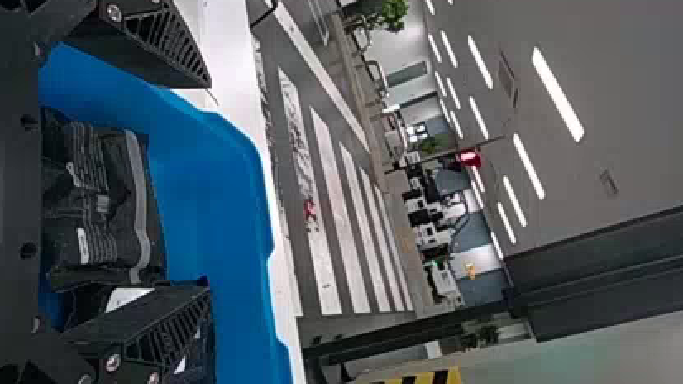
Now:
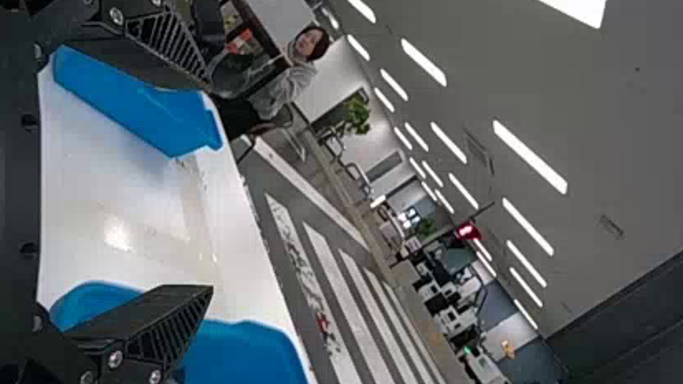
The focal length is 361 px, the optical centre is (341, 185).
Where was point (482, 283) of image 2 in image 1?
[466, 210]
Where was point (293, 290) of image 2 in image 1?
[286, 166]
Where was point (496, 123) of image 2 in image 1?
[537, 51]
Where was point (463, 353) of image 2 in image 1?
[430, 264]
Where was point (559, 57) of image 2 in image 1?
out of view
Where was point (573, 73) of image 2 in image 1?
[642, 8]
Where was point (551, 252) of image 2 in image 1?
[542, 196]
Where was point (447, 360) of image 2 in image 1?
[413, 265]
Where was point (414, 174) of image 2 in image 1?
[434, 90]
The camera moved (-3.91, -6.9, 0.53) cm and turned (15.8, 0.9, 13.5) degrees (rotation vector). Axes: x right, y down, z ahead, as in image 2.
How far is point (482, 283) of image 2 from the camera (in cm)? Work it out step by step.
Same point in image 1: (466, 210)
Lens distortion: small
Without the rotation = (466, 210) rotated by (-15.8, -0.9, -13.5) degrees = (480, 282)
Parallax in x = 480 - 482 = -2 px, too small to triangulate
Estimated depth ~ 1014.3 cm
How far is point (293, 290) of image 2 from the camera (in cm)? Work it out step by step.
Same point in image 1: (286, 166)
Lens distortion: small
Without the rotation = (286, 166) rotated by (-15.8, -0.9, -13.5) degrees = (287, 281)
Parallax in y = 281 - 290 = -9 px, too small to triangulate
Estimated depth ~ 268.4 cm
